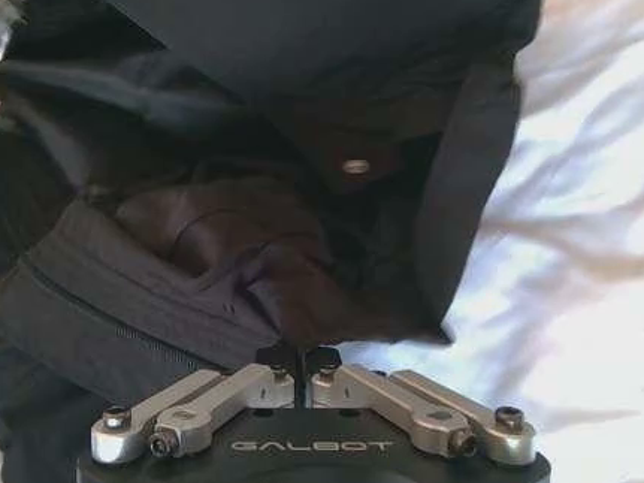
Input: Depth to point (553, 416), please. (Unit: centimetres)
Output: 33.1 centimetres.
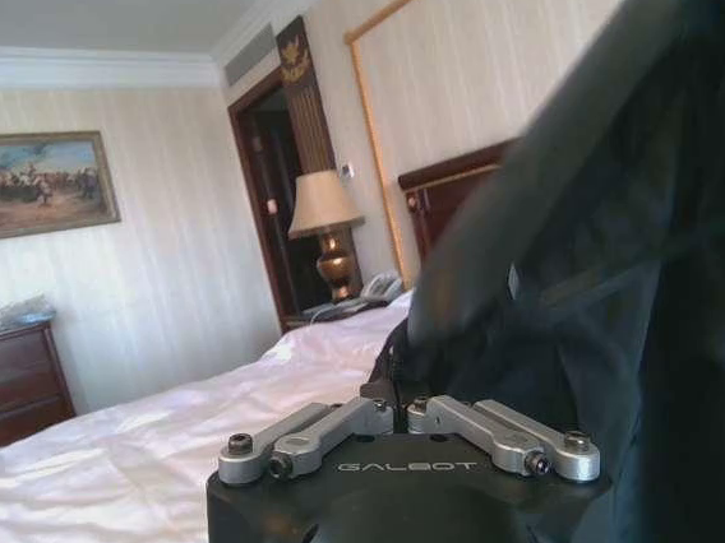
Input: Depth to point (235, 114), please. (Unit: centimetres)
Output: 383.4 centimetres.
